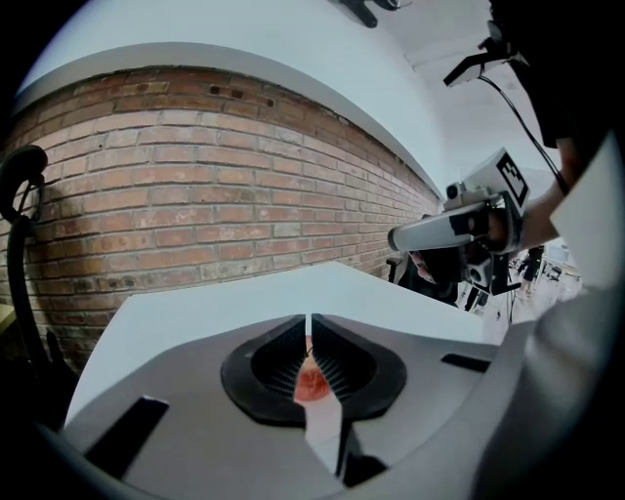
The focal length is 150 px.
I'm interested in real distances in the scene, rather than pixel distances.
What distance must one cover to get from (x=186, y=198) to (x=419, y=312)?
65.6 centimetres

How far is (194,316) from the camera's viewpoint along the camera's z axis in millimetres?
249

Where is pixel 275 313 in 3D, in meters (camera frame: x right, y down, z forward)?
(-0.081, 0.144, 0.302)

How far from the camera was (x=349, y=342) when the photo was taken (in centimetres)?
7.3

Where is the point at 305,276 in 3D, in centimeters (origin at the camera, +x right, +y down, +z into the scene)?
(-2.7, 9.8, 49.9)

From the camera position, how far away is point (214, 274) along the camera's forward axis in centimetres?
38.3

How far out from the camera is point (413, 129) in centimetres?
75.1

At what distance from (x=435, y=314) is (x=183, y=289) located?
67.0 cm

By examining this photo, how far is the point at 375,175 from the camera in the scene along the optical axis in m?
0.75

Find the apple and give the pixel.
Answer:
(312, 386)

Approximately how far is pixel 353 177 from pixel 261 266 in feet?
1.85

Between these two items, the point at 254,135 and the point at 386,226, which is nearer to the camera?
the point at 254,135

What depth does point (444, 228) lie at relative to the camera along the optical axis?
0.332ft

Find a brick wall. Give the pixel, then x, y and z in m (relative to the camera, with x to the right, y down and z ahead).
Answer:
(196, 196), at (-0.306, -0.136, 0.318)

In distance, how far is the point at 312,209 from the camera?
549 mm

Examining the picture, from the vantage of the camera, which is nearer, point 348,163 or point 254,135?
point 254,135

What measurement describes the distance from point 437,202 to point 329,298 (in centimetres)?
281.7

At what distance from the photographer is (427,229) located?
110 millimetres

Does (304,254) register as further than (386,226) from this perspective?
No
